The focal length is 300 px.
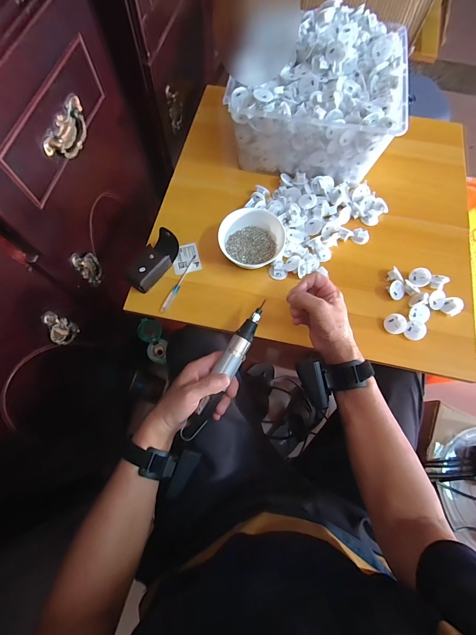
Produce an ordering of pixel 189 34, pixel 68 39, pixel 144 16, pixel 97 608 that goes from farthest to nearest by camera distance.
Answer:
pixel 189 34 → pixel 144 16 → pixel 68 39 → pixel 97 608

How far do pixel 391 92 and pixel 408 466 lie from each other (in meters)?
0.591

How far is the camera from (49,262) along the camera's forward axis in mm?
416

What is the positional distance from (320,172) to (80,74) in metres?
0.422

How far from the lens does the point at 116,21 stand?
423mm

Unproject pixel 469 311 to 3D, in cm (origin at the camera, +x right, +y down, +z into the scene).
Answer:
(40.3, -1.0, 51.9)

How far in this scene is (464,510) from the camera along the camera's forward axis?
0.569 m

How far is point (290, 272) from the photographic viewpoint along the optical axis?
1.771 ft

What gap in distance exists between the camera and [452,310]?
1.655ft

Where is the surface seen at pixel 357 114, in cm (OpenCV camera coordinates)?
(19.7, -33.5, 49.3)

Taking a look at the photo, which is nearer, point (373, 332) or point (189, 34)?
point (373, 332)

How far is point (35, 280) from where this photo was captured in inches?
15.71

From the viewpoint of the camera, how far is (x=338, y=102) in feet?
1.593

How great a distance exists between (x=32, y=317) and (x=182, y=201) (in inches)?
13.85

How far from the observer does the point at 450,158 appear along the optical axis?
62.0 cm

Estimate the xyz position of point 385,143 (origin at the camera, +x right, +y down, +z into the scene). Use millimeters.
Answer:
(247, -291, 501)

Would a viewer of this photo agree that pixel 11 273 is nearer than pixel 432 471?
Yes

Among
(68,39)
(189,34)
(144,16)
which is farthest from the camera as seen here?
(189,34)

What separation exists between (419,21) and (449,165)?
12.41 inches

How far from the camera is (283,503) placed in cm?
42.8

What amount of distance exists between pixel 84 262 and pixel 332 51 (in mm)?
537

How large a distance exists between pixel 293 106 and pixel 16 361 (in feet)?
1.917

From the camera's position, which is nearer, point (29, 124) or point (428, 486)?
point (29, 124)
